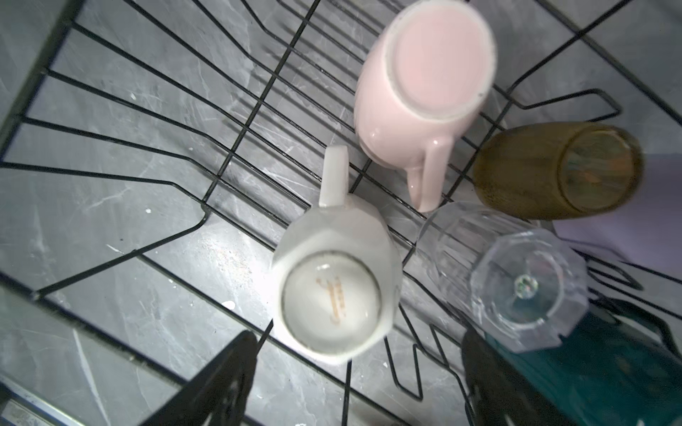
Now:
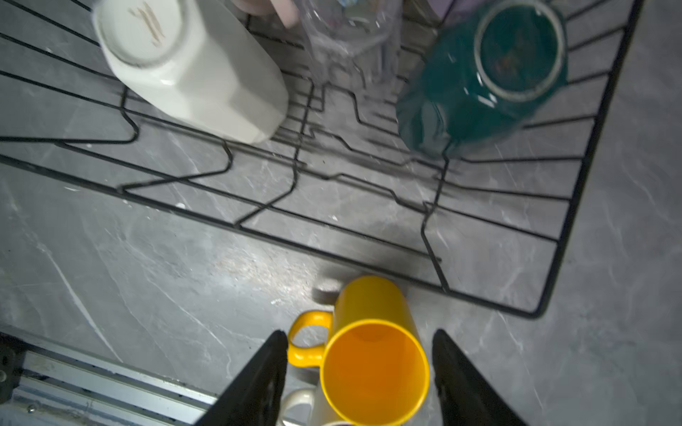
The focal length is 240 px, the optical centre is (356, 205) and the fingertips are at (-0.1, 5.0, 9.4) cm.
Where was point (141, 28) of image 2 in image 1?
[324, 299]
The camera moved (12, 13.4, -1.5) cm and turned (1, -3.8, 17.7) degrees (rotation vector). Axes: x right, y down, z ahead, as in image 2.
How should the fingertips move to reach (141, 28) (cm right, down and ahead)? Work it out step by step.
In image 1: (324, 299)
Lens distortion: small
Corrected for the turn = (324, 299) rotated by (-1, 3.8, -17.7) degrees = (370, 306)
Parallax in y = 306 - 28 = 278 px
Pixels from centre = 306 - 205 = 101 px
Depth = (focal length · move down - pixels from centre · move ahead) / parallax = (240 · 13.4 - 101 · (-1.5)) / 278 = (3216 - (-151.5)) / 278 = 3367.5 / 278 = 12.1 cm
Right of the camera ≈ -11.0 cm
Down from the camera ≈ -8.4 cm
Offset = (right, down, depth) - fingertips = (-11.0, -8.4, 12.1) - (-0.1, 5.0, 9.4) = (-10.9, -13.4, 2.7) cm
If I closed now, would that point be between the fingertips? no
